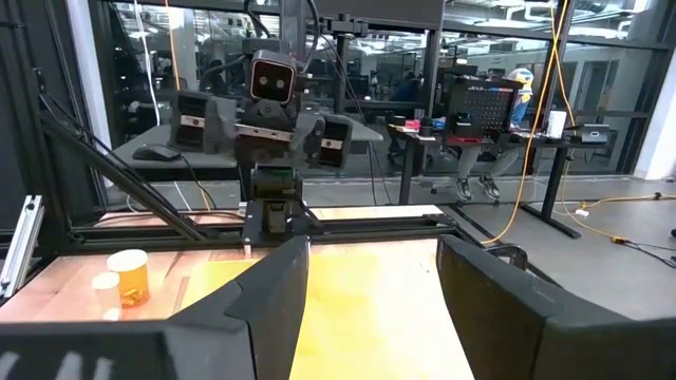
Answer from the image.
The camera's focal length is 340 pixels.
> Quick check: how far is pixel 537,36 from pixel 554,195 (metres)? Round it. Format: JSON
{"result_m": 1.70}
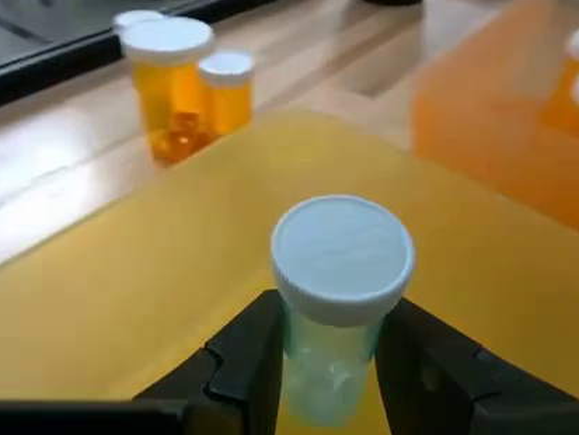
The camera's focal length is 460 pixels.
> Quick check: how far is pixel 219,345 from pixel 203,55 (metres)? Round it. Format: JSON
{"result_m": 0.18}
